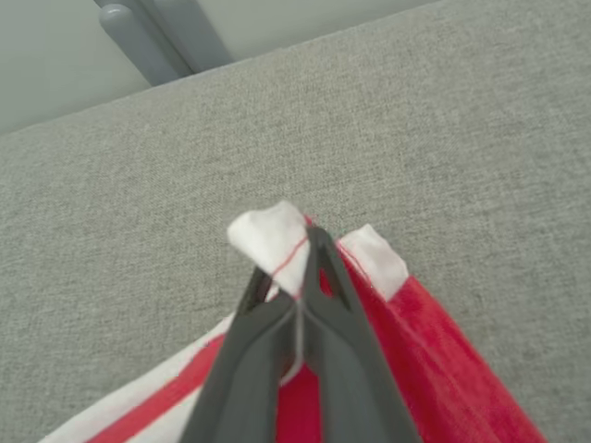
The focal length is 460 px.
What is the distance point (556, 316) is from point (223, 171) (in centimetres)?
13.0

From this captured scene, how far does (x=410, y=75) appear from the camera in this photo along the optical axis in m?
0.190

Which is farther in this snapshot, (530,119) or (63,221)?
(63,221)

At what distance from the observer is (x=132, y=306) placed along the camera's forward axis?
0.560 feet

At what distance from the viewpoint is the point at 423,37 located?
0.199m

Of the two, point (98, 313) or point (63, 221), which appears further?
point (63, 221)

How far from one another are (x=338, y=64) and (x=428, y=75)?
0.041 m

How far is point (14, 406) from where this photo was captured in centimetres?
16.5

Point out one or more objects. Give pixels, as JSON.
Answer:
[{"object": "garment", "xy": [431, 390]}]

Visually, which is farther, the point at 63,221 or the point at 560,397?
the point at 63,221

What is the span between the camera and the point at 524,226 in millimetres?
145

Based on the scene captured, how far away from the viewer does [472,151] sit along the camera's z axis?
0.537 feet

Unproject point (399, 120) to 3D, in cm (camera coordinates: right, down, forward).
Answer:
(4.1, -4.0, 18.0)

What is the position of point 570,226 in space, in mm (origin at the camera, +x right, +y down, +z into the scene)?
(84, 1, 141)

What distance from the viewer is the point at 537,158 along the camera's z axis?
15.5cm

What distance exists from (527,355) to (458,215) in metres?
0.047

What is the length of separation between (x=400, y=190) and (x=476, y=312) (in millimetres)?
49

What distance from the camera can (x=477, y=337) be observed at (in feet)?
0.438
